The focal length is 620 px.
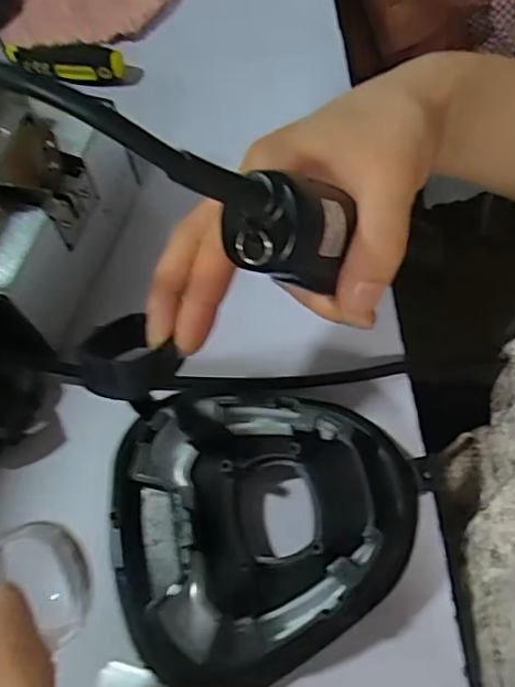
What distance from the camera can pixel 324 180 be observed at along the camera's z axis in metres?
0.25

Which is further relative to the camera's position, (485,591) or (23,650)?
(485,591)

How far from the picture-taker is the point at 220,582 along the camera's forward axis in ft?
1.00

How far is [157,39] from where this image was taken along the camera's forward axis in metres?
0.46

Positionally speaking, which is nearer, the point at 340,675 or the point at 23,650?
the point at 23,650

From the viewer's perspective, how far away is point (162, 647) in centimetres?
28.6

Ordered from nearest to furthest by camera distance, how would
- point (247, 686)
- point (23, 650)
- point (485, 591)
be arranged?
point (23, 650) → point (247, 686) → point (485, 591)

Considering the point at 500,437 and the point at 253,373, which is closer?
the point at 500,437

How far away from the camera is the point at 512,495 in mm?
294

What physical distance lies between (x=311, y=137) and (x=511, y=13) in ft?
2.31

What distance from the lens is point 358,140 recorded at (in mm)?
242

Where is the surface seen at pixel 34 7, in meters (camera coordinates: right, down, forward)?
(-0.171, -0.258, 0.461)

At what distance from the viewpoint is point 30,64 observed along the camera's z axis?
1.413 feet

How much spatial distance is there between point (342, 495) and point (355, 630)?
0.06m

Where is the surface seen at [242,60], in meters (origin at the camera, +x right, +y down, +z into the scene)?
(-0.012, -0.228, 0.481)

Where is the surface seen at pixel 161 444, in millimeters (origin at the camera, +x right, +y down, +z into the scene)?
(-49, 51, 321)

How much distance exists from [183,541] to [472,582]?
15.0 centimetres

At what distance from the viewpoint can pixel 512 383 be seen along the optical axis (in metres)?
0.30

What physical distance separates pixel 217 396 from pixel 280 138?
13.1cm

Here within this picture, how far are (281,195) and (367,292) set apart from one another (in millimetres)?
55

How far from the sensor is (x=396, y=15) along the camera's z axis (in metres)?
0.73

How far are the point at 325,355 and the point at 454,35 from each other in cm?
62.9

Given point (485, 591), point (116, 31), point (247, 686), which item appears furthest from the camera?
point (116, 31)
